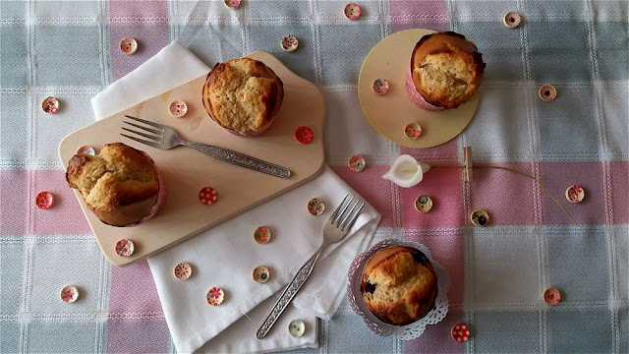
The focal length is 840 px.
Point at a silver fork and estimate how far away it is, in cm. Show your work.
Location: (173, 141)
Edge pixels: (122, 127), (289, 174)
Apparent size = √((289 − 122)² + (174 − 127)²) = 173 px
Actual size ≈ 15.0 cm
Depth = focal length × actual size / apparent size = 840 × 15.0 / 173 = 72.8 cm
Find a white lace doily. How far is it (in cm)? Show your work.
Location: (375, 321)
Edge pixels: (349, 277), (447, 312)
Apparent size = √((447 − 349)² + (312 − 277)²) = 104 px
Actual size ≈ 8.7 cm
Depth = focal length × actual size / apparent size = 840 × 8.7 / 104 = 70.3 cm
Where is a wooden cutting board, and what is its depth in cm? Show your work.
Location: (208, 168)
Edge pixels: (85, 211), (324, 115)
Apparent size = √((324 − 85)² + (211 − 115)²) = 258 px
Actual size ≈ 22.4 cm
Depth = focal length × actual size / apparent size = 840 × 22.4 / 258 = 72.9 cm
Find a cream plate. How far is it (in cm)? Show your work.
Location: (399, 100)
Edge pixels: (371, 51), (440, 144)
Apparent size = √((440 − 371)² + (144 − 51)²) = 116 px
Actual size ≈ 10.3 cm
Depth = focal length × actual size / apparent size = 840 × 10.3 / 116 = 74.6 cm
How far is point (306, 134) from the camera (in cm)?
73.6
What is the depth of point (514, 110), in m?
0.759
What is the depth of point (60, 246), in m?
0.737
